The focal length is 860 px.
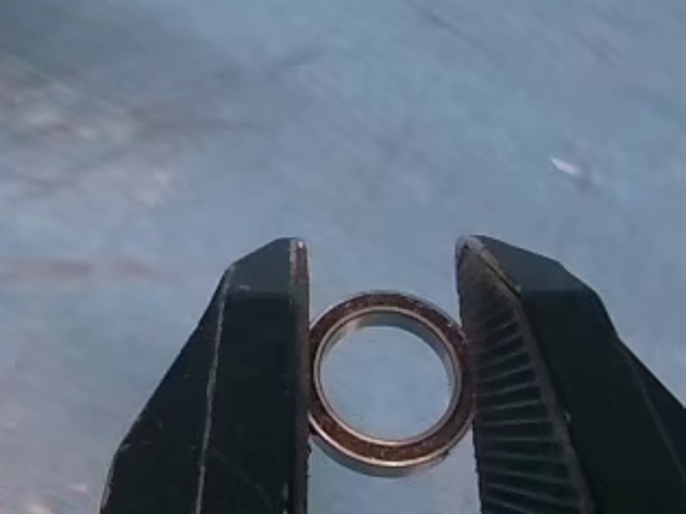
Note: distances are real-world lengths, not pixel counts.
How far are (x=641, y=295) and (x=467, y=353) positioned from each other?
0.087m

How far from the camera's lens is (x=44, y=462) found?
13.3 cm

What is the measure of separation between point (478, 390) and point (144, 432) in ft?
0.127

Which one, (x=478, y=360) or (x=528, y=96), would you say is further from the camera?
(x=528, y=96)

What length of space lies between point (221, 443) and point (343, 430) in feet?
0.120

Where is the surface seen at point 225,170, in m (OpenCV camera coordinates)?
(-0.022, -0.016, 0.161)

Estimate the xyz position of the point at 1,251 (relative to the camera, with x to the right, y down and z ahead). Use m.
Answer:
(-0.059, -0.001, 0.145)

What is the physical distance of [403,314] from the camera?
4.11 inches

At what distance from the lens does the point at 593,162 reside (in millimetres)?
185

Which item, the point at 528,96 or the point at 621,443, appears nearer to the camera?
the point at 621,443

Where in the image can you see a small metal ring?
(388, 384)

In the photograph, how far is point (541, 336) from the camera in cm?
7.9

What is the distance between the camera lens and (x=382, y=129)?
17.5cm

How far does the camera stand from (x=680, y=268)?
0.586 feet

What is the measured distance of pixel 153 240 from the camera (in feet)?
0.499

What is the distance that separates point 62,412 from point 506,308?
0.081m

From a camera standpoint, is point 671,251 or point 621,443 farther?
point 671,251

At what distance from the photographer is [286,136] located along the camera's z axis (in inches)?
6.62
